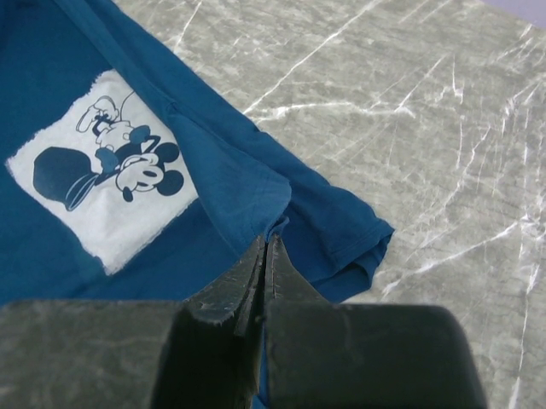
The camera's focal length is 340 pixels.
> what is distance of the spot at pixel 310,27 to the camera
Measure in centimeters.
about 40.3 centimeters
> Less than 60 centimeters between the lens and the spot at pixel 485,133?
yes
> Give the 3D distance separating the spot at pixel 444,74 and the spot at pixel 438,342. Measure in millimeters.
about 434 millimeters
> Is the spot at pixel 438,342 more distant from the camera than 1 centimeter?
yes
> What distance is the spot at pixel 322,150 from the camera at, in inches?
about 14.2 inches
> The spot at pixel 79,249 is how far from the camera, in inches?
about 12.6 inches
